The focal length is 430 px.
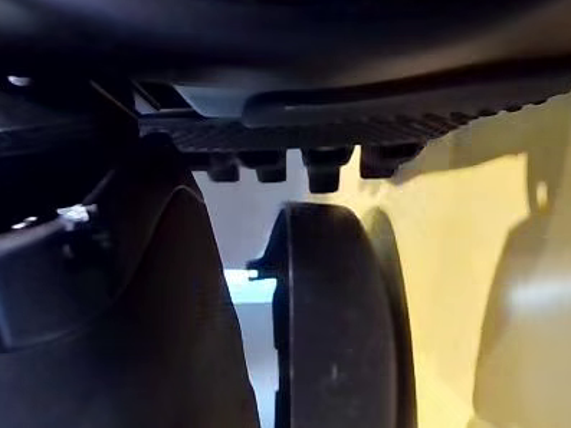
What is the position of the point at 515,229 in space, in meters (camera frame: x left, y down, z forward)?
(-0.055, 0.004, 0.111)

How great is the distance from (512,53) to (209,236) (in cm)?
6.0

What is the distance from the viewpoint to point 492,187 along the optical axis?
0.12 metres

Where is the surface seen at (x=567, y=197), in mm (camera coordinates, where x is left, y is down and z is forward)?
(-58, -3, 95)

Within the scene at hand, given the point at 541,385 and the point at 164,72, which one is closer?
the point at 164,72

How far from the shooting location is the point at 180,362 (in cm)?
6.7

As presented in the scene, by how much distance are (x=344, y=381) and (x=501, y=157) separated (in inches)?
3.55

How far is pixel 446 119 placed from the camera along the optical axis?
0.07 meters

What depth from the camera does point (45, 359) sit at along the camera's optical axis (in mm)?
53

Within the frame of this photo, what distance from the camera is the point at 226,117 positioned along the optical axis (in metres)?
0.07

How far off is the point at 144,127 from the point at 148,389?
0.153 ft

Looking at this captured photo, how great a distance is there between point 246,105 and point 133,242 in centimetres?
2.6

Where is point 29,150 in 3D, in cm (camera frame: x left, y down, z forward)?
(4.0, -1.0, 6.5)

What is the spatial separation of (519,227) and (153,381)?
91 millimetres

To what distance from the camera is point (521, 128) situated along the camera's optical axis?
0.360 feet

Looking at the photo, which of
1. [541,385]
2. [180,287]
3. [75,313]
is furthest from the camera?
[541,385]

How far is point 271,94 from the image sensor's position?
0.205 feet

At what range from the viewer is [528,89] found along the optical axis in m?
0.06

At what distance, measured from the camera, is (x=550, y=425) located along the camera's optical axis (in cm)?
9.7

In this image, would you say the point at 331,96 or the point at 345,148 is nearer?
the point at 331,96

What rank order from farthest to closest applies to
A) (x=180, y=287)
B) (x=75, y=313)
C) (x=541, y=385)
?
(x=541, y=385)
(x=180, y=287)
(x=75, y=313)

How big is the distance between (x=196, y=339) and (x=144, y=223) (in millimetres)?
23

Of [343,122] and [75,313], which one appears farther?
[343,122]
